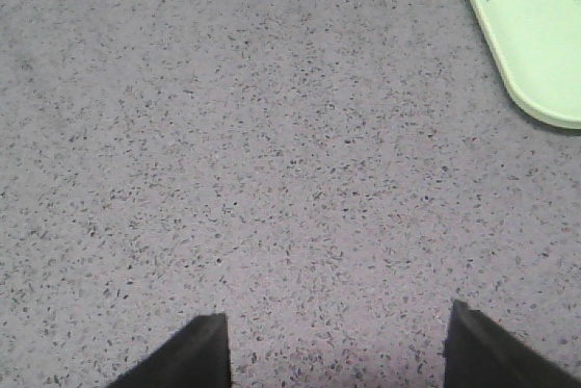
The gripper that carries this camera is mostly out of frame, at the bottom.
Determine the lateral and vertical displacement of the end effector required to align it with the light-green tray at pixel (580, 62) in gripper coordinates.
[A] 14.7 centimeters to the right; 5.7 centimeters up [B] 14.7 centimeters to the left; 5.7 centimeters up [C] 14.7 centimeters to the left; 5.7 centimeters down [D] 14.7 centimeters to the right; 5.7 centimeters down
A
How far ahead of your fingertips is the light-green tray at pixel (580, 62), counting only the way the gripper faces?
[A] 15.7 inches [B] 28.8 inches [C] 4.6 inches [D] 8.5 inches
D
